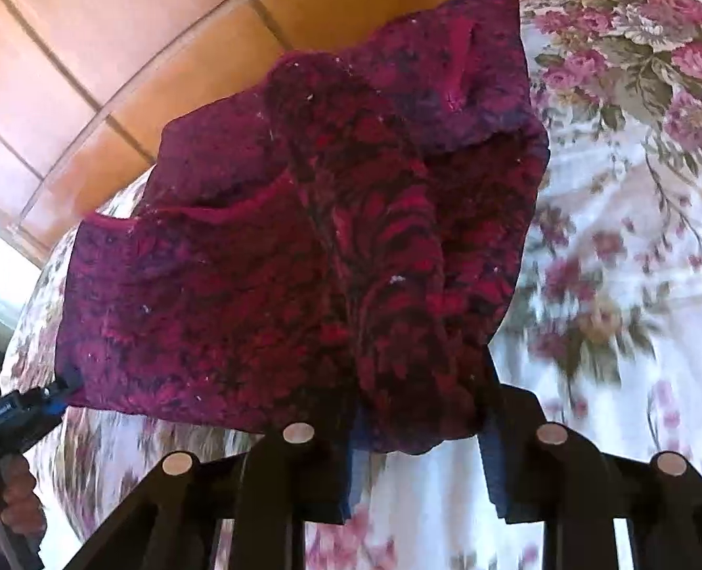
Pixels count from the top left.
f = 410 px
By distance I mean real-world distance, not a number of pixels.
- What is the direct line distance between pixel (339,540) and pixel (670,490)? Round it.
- ~16 cm
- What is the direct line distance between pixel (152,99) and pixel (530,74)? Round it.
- ~60 cm
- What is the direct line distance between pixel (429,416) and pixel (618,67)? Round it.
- ~28 cm
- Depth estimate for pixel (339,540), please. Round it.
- ~17 cm
